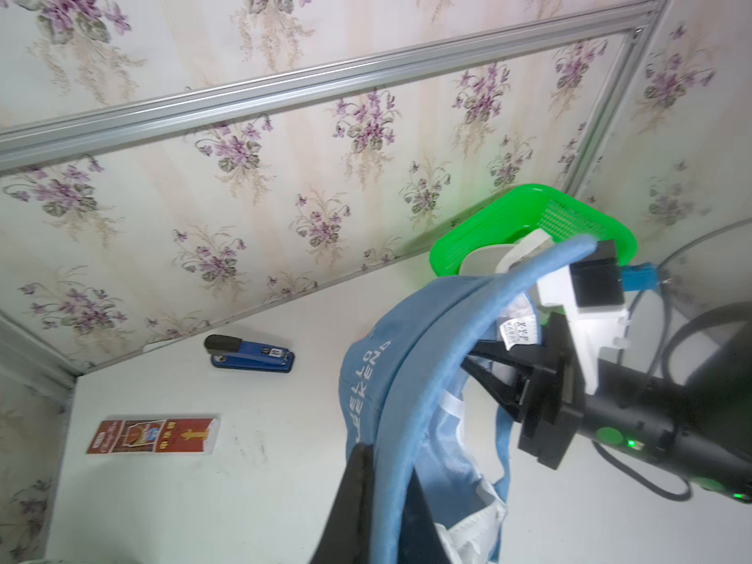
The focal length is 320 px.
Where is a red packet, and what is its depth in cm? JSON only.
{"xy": [164, 433], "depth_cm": 50.9}
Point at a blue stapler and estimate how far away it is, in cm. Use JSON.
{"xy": [236, 353], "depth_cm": 55.6}
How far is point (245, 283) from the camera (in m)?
0.650
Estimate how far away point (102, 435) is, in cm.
50.9
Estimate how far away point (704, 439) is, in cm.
19.4
